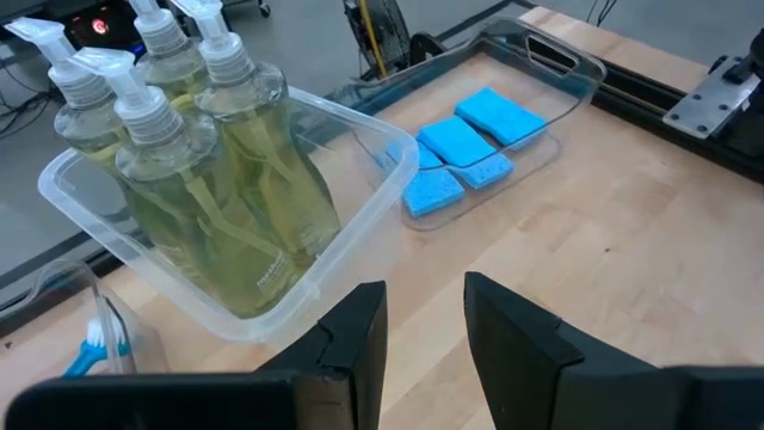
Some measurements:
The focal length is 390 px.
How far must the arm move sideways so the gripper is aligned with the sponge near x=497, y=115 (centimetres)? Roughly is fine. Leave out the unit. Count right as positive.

13

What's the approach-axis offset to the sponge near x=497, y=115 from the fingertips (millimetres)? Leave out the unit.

408

